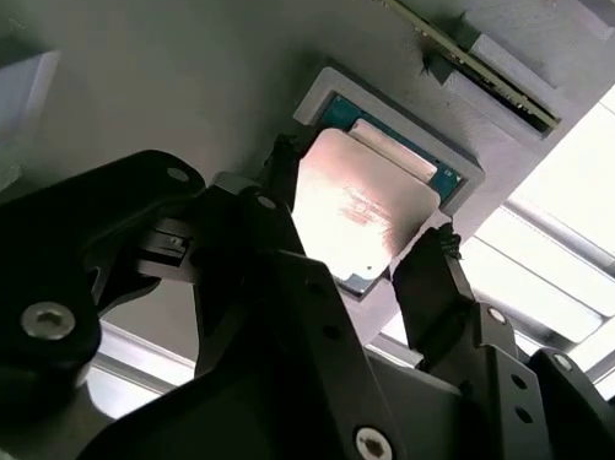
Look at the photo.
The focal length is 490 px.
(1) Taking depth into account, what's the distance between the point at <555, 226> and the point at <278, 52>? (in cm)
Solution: ~11.4 cm.
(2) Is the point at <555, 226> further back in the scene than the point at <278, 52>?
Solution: Yep.
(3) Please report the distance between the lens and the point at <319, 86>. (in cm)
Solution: ~13.4 cm.
